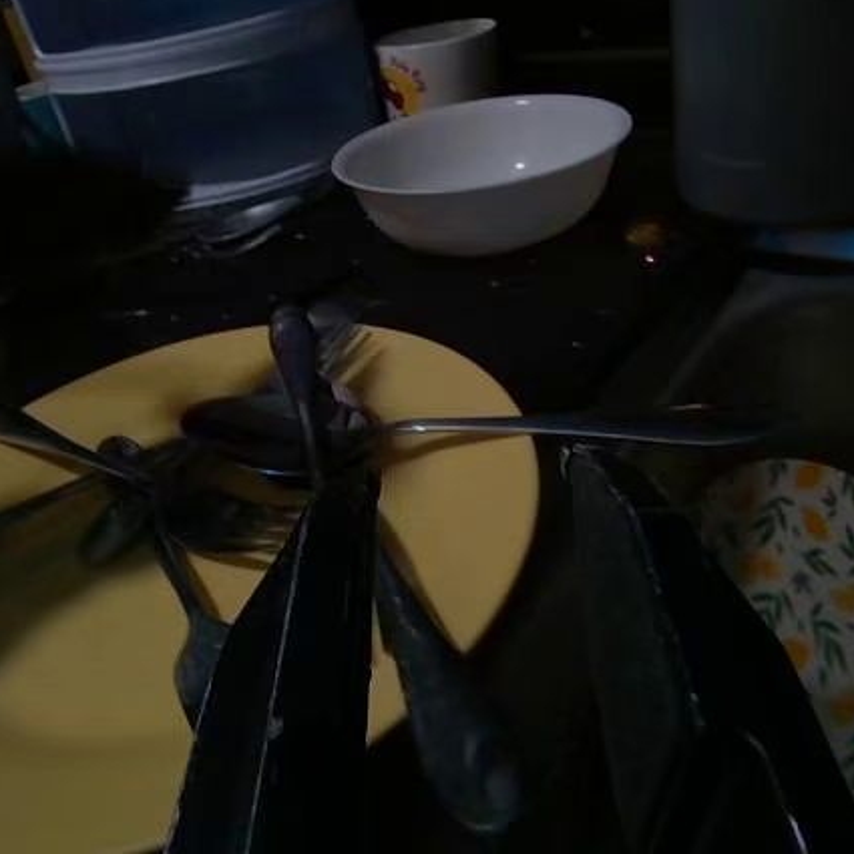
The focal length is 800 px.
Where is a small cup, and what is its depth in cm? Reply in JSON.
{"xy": [437, 65], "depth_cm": 51.8}
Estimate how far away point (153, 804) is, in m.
0.169
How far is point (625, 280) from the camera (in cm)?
36.7
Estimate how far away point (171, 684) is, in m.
0.205
